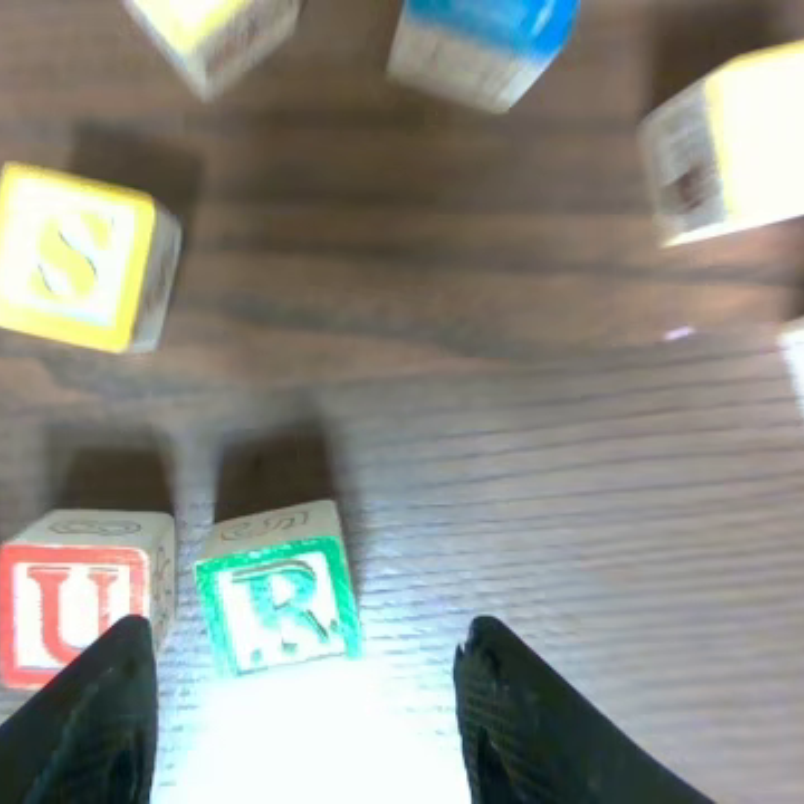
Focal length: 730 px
The yellow cube at [83, 237] lies roughly 89 millimeters from the fingertips.
The green cube at [273, 568] lies roughly 50 millimeters from the fingertips.
